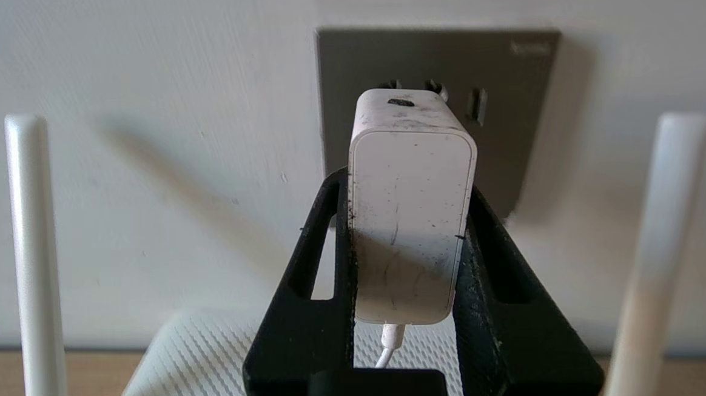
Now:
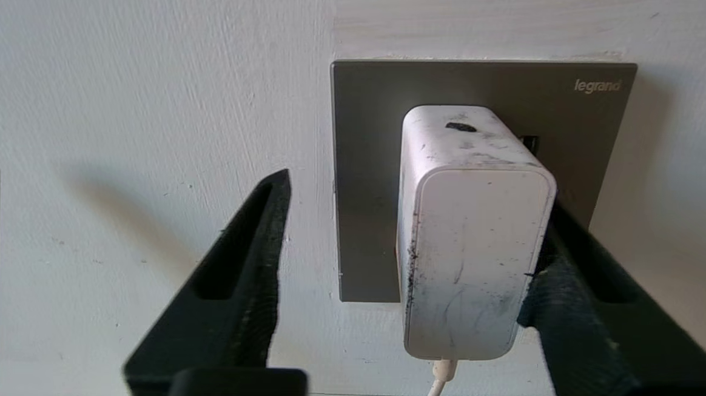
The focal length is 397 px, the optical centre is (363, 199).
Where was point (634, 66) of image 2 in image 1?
[558, 33]
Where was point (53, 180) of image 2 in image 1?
[87, 130]
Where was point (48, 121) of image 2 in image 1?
[82, 79]
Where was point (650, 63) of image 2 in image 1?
[575, 28]
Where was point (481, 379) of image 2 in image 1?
hidden
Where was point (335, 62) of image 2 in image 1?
[319, 30]
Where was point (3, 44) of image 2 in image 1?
[44, 14]
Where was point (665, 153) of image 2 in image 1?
[591, 104]
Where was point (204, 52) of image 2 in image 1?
[211, 21]
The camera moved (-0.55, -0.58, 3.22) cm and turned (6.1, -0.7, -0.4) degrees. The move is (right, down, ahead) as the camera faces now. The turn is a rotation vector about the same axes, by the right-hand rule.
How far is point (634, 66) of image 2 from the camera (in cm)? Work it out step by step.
Match in image 1: (558, 33)
Lens distortion: small
With the camera's turn undone = (558, 33) rotated by (-6.1, 0.7, 0.4) degrees = (558, 81)
Parallax in x = 558 − 634 = -76 px
Pixels from centre = 558 − 363 = 195 px
Depth = (focal length × move right − pixels from centre × move ahead) / parallax = (397 × (-0.55) − 195 × 3.22) / (-76) = (-218.35 − 627.9) / (-76) = -846.25 / (-76) = 11.1 cm
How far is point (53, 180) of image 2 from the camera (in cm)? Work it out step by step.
Match in image 1: (87, 130)
Lens distortion: small
With the camera's turn undone = (87, 130) rotated by (-6.1, 0.7, 0.4) degrees = (98, 171)
Parallax in x = 98 − 53 = 45 px
Pixels from centre = 98 − 363 = -265 px
Depth = (focal length × move right − pixels from centre × move ahead) / parallax = (397 × (-0.55) − (-265) × 3.22) / 45 = (-218.35 − (-853.3)) / 45 = 634.95 / 45 = 14.1 cm
